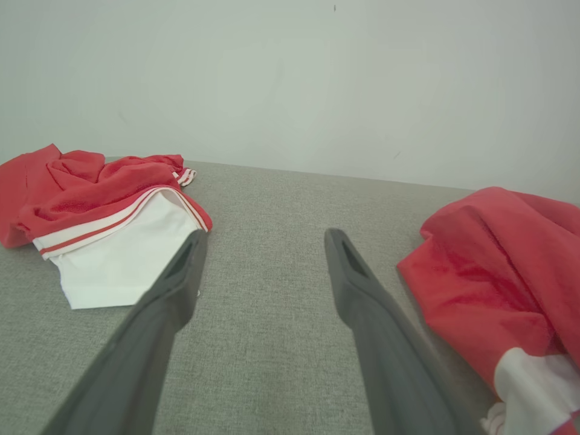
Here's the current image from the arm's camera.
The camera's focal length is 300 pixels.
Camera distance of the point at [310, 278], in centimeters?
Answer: 25.4 cm
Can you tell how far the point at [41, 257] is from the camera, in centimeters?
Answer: 23.5 cm
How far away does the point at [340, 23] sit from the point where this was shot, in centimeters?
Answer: 53.9 cm
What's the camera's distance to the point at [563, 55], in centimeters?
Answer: 57.5 cm
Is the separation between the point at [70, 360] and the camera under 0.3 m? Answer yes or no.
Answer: yes
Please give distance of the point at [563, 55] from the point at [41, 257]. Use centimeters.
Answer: 88.2 cm
